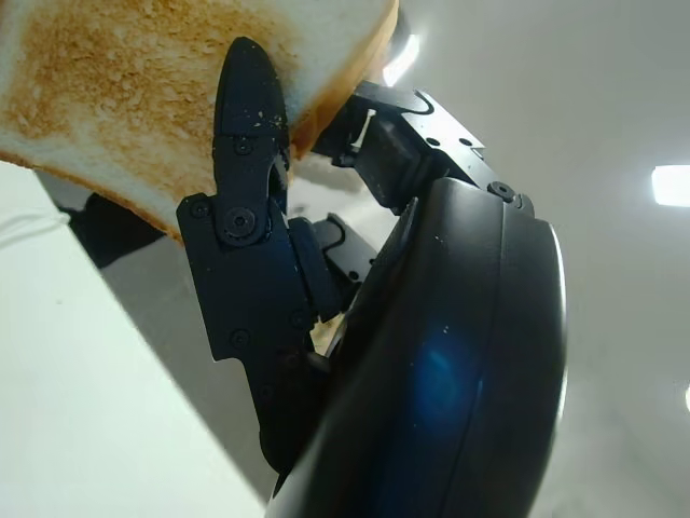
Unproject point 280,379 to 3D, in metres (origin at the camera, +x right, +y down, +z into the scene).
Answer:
(-0.011, 0.027, 0.070)

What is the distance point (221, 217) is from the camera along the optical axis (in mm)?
76

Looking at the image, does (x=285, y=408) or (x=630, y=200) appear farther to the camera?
(x=630, y=200)

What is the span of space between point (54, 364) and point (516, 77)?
957mm

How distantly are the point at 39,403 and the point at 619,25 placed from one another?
112.4cm

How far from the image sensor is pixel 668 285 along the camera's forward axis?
22.00 inches

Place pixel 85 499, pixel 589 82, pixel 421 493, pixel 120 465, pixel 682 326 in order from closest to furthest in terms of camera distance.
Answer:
pixel 421 493 < pixel 85 499 < pixel 120 465 < pixel 682 326 < pixel 589 82

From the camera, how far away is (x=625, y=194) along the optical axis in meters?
0.60

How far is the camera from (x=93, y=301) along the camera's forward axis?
0.43 meters

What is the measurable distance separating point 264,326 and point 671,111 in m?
0.86

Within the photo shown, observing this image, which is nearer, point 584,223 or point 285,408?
point 285,408

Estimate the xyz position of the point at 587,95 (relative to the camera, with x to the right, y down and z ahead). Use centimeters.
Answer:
(51.7, -32.2, 65.1)

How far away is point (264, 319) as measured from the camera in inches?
2.86

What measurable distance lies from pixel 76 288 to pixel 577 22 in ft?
3.46

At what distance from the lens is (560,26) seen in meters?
0.69

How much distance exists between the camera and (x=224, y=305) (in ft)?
0.24

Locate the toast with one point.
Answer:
[141, 86]

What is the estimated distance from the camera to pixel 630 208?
23.42 inches
